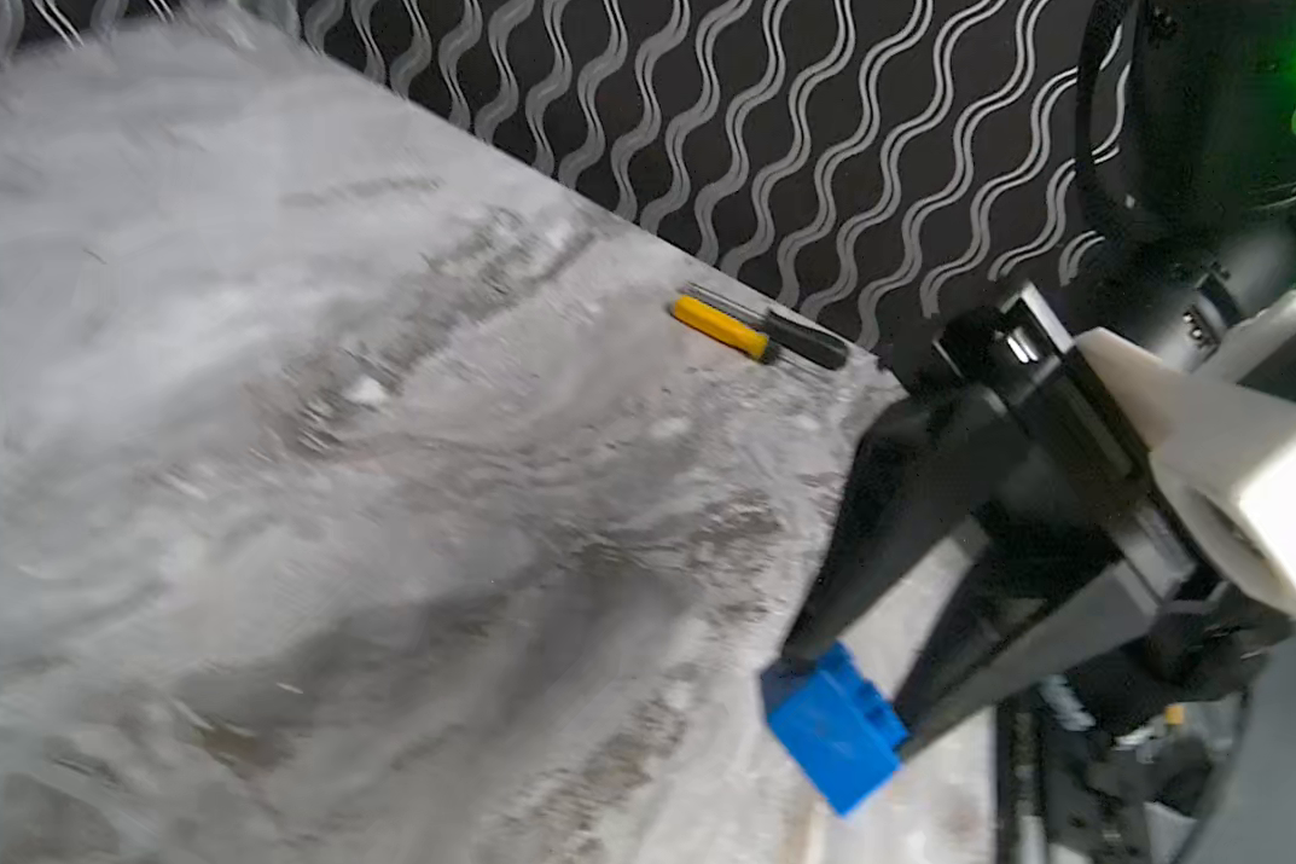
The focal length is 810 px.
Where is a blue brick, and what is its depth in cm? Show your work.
Position in the image: (836, 723)
Opposite edges: (792, 669), (884, 783)
Span in pixels = √((884 − 792)² + (783 − 669)²) = 146 px
Actual span ≈ 3.6 cm
Distance = focal length × actual span ÷ span in pixels = 810 × 3.6 ÷ 146 = 20.0 cm
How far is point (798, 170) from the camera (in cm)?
68.2
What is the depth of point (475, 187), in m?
0.632
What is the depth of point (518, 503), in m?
0.448
